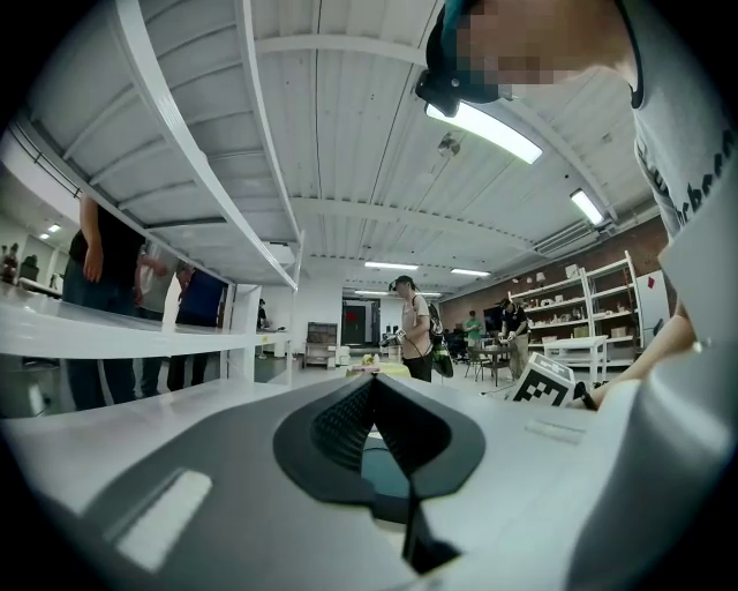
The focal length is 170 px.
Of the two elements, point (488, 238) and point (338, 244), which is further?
point (338, 244)

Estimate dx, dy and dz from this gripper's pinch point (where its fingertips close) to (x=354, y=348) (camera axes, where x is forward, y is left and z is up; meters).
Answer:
(4.656, 0.427, -1.573)

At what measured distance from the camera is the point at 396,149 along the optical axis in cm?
150.5

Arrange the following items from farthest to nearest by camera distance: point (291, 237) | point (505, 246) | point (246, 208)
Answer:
1. point (505, 246)
2. point (291, 237)
3. point (246, 208)

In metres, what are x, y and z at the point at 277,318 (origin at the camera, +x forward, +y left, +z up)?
(4.357, 2.493, -0.742)

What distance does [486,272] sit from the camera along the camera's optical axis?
12.674 ft

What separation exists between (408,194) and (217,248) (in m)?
2.227

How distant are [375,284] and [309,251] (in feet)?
7.255

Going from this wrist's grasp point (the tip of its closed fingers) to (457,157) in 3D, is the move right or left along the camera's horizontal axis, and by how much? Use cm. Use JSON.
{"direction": "right", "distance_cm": 95.7}

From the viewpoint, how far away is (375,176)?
1864 millimetres

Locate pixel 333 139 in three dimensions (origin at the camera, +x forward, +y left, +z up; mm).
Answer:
(1386, 353, 1509)

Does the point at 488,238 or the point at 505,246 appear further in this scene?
the point at 505,246

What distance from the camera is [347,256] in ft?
13.012

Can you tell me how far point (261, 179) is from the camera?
2.530ft

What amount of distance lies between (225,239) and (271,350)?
14.657ft

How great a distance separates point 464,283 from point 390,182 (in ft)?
11.930

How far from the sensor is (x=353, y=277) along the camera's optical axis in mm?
4998

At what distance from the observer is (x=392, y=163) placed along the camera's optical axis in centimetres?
167.8

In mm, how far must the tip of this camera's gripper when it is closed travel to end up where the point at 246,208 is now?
1376

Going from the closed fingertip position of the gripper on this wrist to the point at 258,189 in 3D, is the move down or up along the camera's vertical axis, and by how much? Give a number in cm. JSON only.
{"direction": "up", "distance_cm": 65.3}

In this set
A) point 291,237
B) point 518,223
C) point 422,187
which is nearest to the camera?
point 291,237

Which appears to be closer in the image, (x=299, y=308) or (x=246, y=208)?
(x=246, y=208)

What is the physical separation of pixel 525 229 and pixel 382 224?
106.93 inches

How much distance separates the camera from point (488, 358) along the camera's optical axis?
3.060 m

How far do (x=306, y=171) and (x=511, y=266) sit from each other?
197.38 inches

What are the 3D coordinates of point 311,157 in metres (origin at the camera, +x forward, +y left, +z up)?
(1.578, 0.628, 1.458)

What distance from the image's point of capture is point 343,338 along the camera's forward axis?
4.757 m
